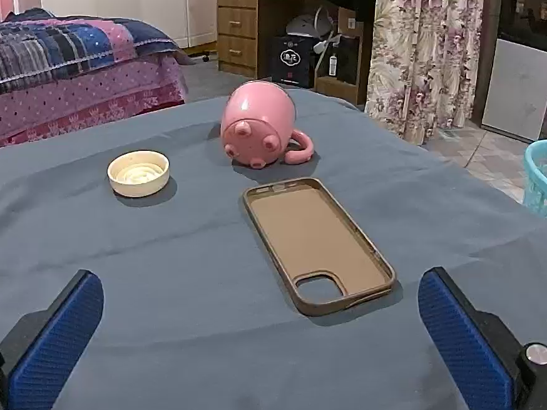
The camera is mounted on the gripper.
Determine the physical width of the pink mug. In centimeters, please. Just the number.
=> 7.9
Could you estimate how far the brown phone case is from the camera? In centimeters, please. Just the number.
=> 30.2
